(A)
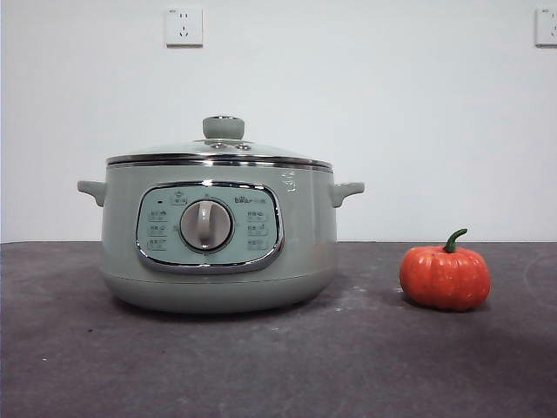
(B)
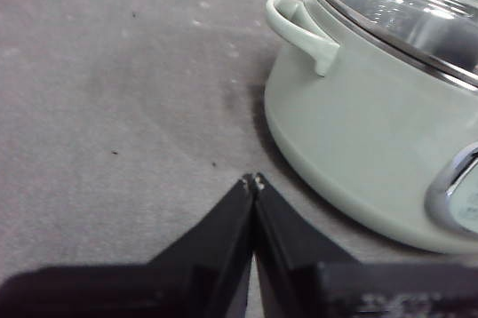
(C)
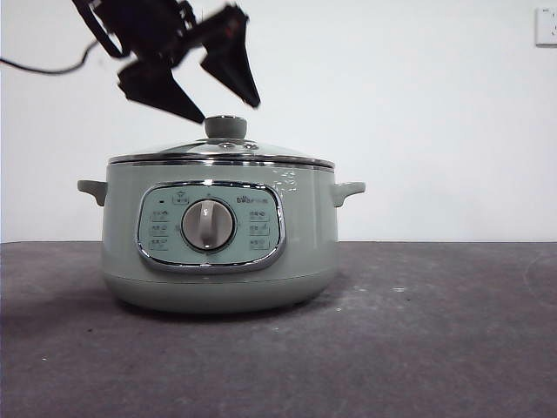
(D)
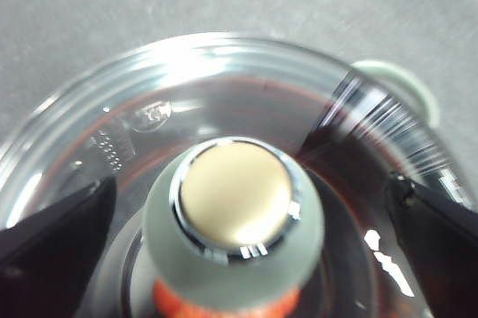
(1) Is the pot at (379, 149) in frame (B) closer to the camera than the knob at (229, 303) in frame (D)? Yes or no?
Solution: no
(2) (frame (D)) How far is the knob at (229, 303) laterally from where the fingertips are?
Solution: left: 0.008 m
